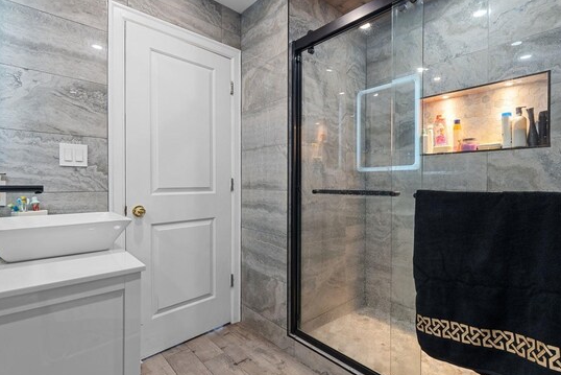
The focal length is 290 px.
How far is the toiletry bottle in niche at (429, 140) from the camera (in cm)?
203.1
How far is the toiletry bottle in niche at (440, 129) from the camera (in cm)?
200.0
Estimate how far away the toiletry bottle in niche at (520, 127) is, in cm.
165.9
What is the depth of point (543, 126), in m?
1.57
